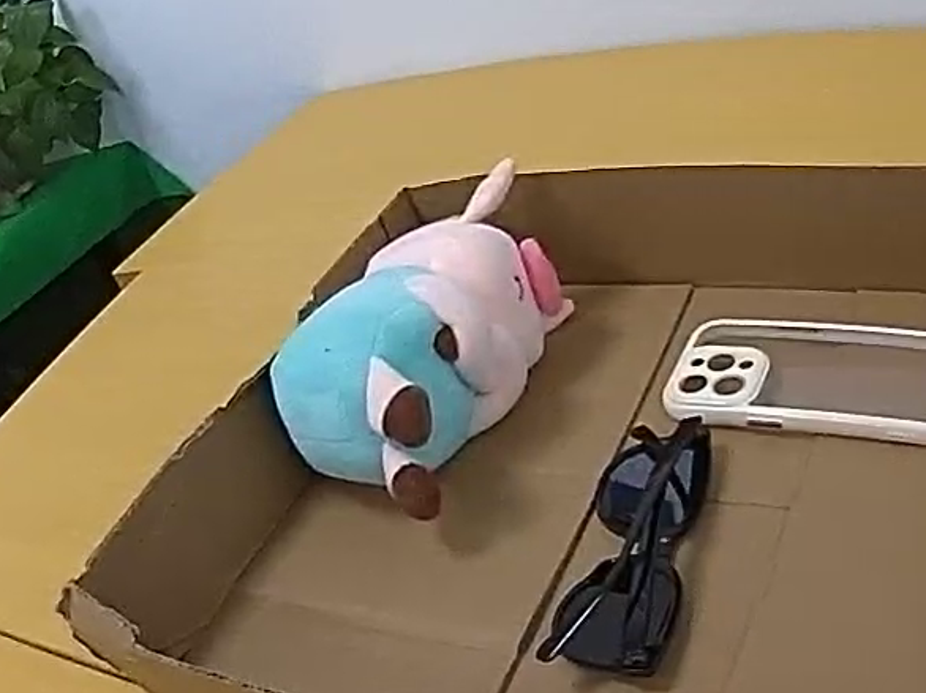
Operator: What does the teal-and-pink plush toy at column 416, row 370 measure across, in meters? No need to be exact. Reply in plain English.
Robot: The true width of the teal-and-pink plush toy at column 416, row 370 is 0.10 m.
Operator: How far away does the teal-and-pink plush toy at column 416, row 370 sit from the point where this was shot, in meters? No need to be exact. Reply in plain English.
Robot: The camera sees the teal-and-pink plush toy at column 416, row 370 at a depth of 0.45 m.
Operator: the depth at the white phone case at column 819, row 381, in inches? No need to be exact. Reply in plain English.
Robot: The camera is separated from the white phone case at column 819, row 381 by 18 in.
